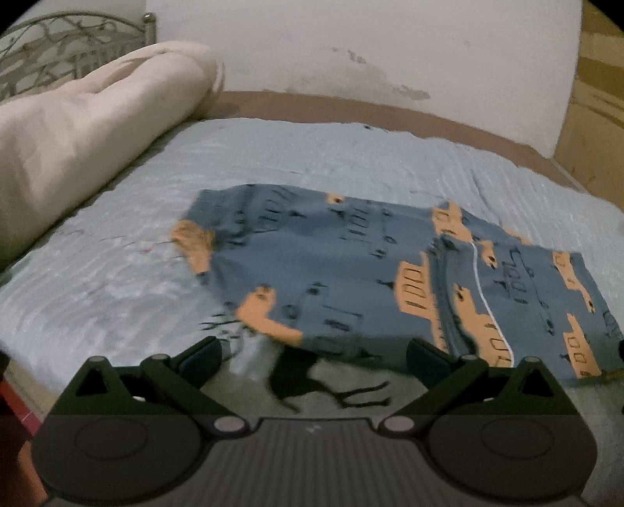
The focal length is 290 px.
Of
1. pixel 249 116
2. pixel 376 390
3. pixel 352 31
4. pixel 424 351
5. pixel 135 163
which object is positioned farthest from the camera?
pixel 352 31

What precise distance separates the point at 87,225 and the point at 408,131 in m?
0.90

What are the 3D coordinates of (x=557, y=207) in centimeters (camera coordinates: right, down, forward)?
(44.1, -11.1, 37.8)

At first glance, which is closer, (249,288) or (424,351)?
(424,351)

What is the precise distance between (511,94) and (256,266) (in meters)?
1.51

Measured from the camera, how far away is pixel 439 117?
1.12 meters

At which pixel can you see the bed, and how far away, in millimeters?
[117, 281], 210 millimeters

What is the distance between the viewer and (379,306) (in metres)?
0.19

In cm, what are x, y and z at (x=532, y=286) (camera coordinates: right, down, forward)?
(20.2, 1.7, 21.2)

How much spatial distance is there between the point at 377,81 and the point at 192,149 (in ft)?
3.61

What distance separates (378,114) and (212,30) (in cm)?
104.4

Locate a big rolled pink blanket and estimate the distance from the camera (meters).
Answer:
(90, 129), 0.281 meters

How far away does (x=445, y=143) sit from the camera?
542mm

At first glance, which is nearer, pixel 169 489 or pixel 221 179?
pixel 169 489

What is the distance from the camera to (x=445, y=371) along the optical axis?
9.8 cm

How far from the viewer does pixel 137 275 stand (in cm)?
21.6

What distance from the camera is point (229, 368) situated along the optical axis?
147 mm

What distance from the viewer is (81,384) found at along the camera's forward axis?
64 mm

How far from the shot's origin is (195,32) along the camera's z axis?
109.1cm
